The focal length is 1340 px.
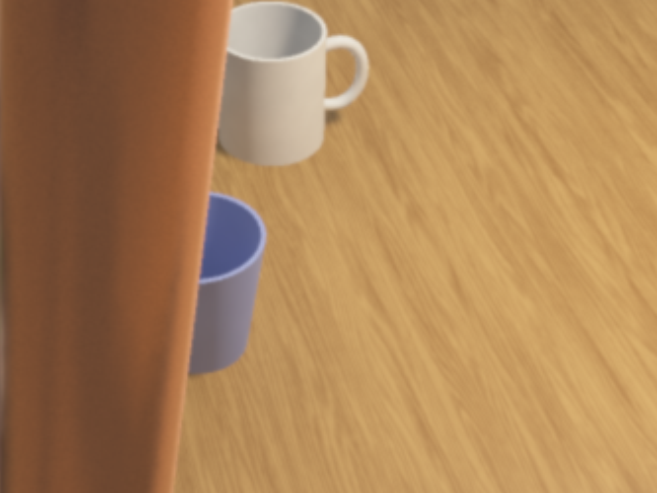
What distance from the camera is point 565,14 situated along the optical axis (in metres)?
1.264

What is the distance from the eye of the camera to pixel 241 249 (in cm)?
90.3

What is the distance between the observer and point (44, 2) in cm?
29.9

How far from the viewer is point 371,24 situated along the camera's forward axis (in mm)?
1242
